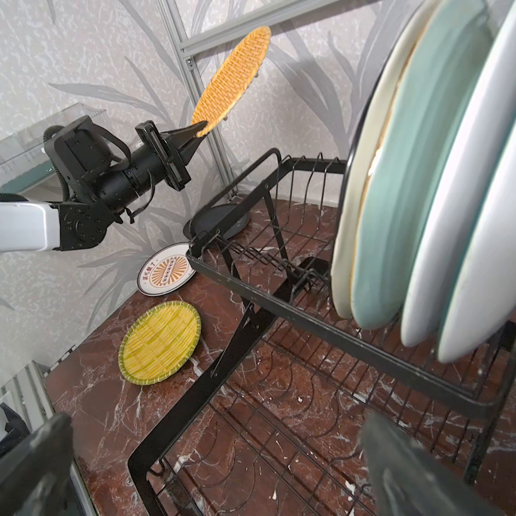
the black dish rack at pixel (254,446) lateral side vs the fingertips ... right
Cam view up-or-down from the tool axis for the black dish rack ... down
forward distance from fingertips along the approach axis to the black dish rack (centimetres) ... 18.7
